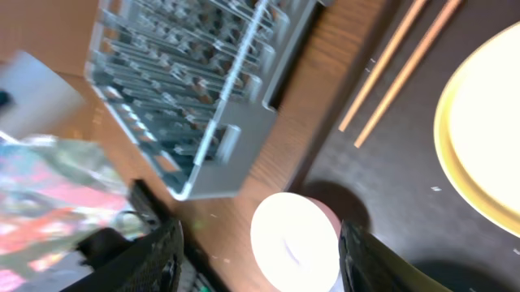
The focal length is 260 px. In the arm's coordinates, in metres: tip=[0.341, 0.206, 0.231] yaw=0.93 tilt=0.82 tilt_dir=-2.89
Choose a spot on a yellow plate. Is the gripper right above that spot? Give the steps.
Yellow plate: at (477, 118)
Where the gripper would land: (402, 186)
Gap right in the picture ≈ 0.062 m
Gap up in the picture ≈ 0.066 m
Picture right, in the arm's axes = (cos(yaw), sin(yaw)) = (cos(0.93), sin(0.93)) = (0.598, 0.802)
Picture up, in the arm's axes = (-sin(yaw), cos(yaw)) = (-0.802, 0.598)
Move = gap right · picture right + gap up · picture up = 0.062 · (0.598, 0.802) + 0.066 · (-0.802, 0.598) = (-0.016, 0.089) m
New position = tip + move = (0.341, 0.206) + (-0.016, 0.089) = (0.325, 0.295) m
Length of the move = √((-0.016)² + 0.089²) = 0.090 m
Lined up (within 0.02 m)? 0.090 ≥ 0.02, so no
